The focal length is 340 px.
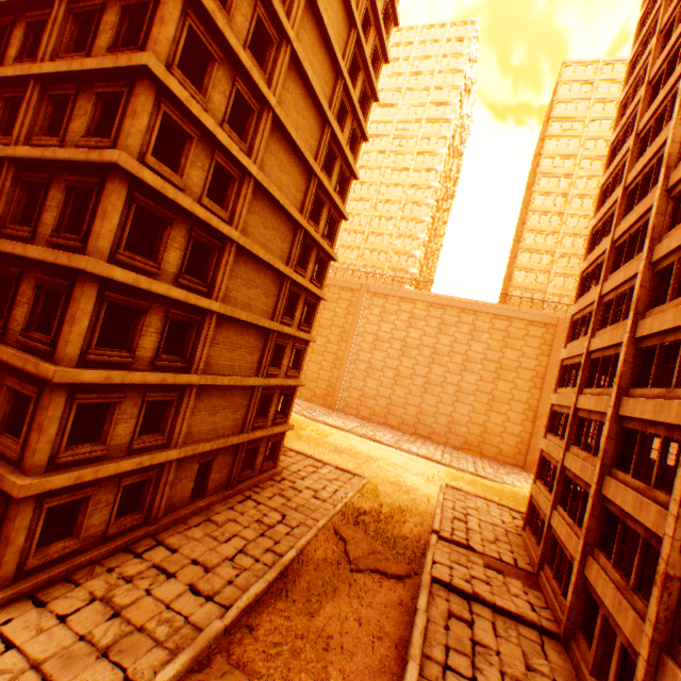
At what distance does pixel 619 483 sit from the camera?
38.3 ft

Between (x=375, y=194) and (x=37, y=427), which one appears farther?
(x=375, y=194)

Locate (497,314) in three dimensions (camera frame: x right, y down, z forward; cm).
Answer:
(1963, -326, 4259)

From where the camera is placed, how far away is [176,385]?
44.4ft

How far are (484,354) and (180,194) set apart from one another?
39.7 meters

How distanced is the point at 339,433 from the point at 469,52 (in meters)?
66.8

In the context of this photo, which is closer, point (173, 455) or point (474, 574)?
point (173, 455)

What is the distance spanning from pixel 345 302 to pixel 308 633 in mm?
41695

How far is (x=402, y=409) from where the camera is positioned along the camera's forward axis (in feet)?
148

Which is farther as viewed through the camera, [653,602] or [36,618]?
[36,618]

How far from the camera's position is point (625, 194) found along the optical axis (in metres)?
18.2

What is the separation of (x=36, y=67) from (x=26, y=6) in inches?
148

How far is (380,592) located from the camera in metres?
13.5

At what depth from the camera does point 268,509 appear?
18000mm

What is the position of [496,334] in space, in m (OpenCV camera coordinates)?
(19.47, -0.73, 42.53)

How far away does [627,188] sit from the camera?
18141mm

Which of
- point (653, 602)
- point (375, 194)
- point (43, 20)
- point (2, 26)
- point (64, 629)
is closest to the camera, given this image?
point (653, 602)

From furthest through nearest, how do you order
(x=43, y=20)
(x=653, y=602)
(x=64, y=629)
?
(x=43, y=20) > (x=64, y=629) > (x=653, y=602)

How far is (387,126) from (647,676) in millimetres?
71101

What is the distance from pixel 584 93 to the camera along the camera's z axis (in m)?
51.5

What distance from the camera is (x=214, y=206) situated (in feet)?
43.2

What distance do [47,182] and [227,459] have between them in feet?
44.8

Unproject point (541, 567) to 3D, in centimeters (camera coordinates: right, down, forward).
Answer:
(1020, 1155, 1731)
